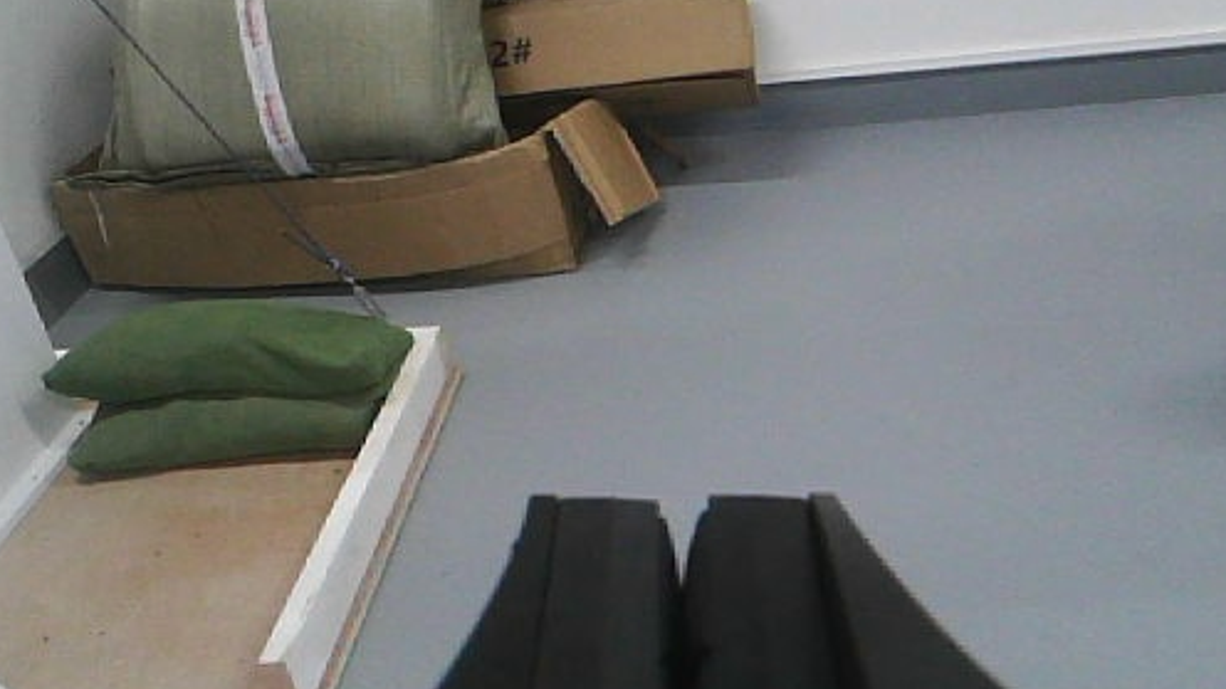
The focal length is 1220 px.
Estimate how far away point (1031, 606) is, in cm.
132.0
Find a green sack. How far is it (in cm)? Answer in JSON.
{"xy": [184, 349], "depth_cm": 165.2}
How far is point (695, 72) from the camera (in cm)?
216.8
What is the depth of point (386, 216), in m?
2.023
